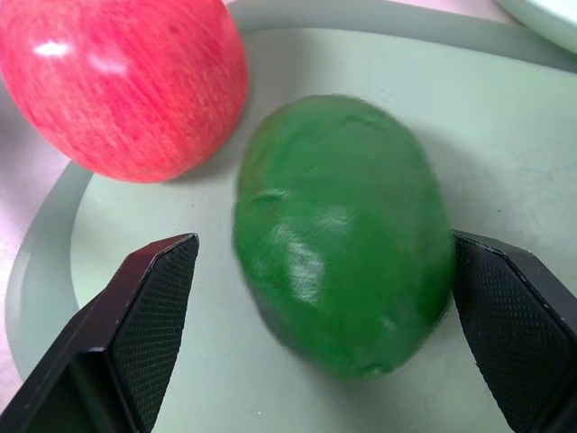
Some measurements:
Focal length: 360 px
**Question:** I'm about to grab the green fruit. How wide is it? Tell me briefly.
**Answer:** 5 cm wide.

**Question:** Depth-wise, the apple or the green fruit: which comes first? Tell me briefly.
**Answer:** The green fruit, it seems.

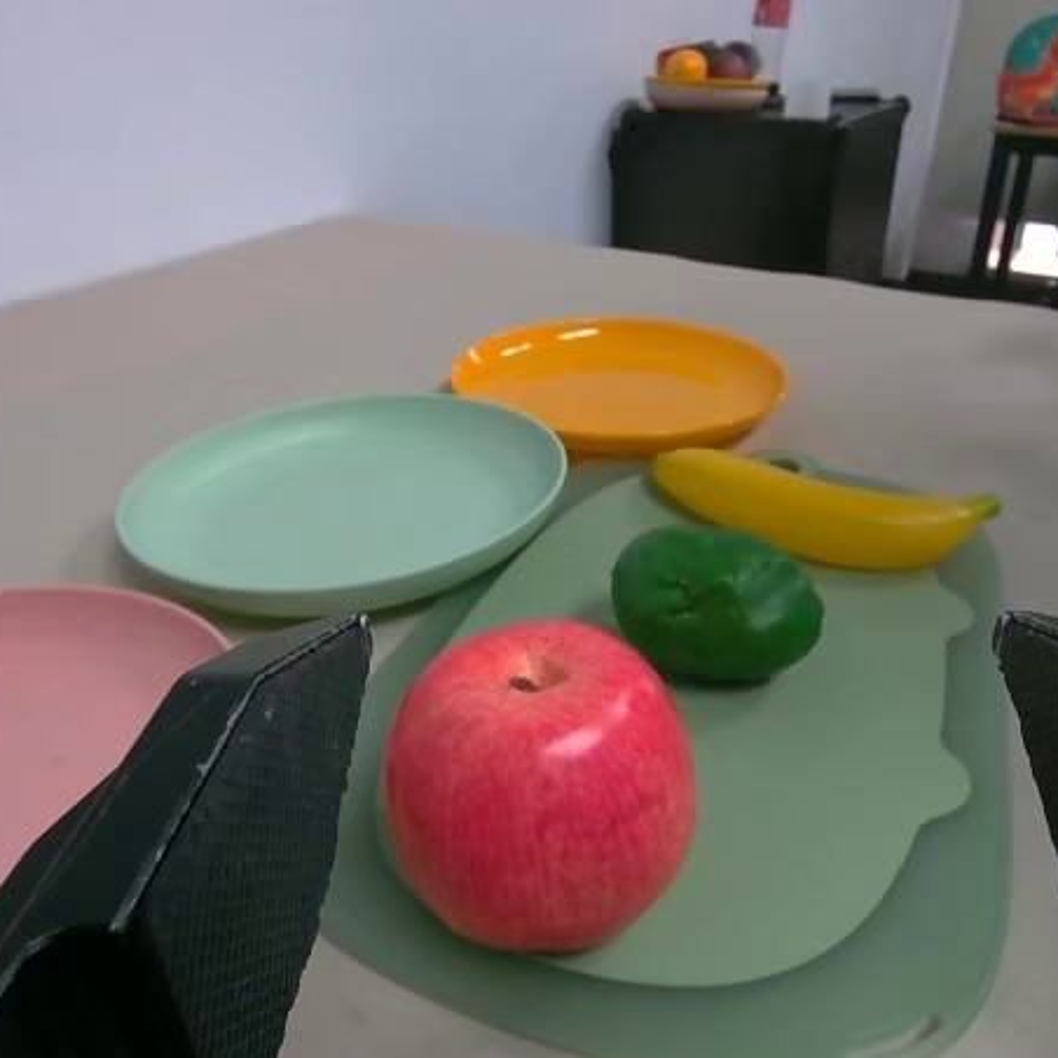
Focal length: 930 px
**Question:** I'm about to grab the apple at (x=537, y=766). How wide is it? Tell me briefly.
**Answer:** 7 cm wide.

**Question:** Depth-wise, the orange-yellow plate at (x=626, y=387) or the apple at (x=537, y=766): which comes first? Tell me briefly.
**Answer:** The apple, it seems.

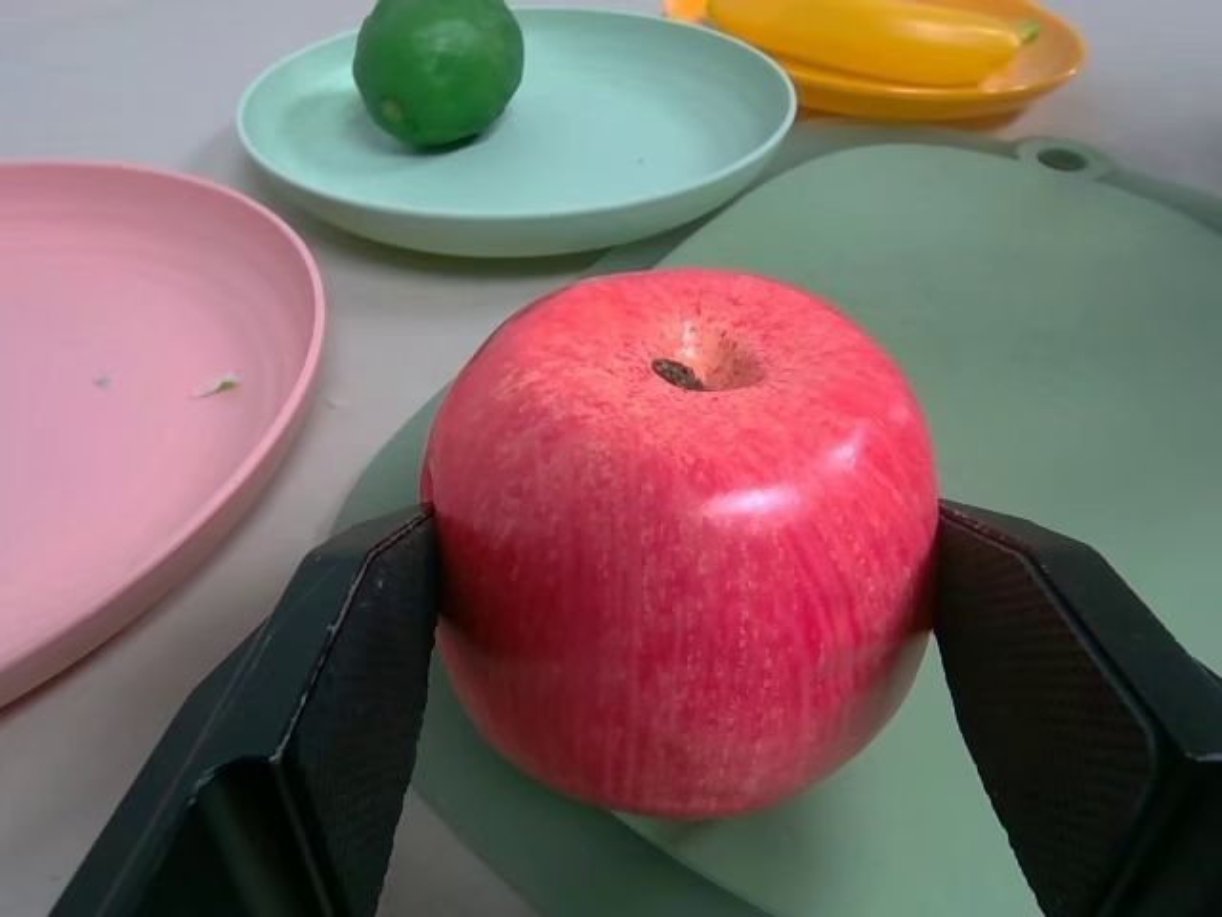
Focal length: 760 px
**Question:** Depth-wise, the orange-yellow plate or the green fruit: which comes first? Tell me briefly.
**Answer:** The green fruit, it seems.

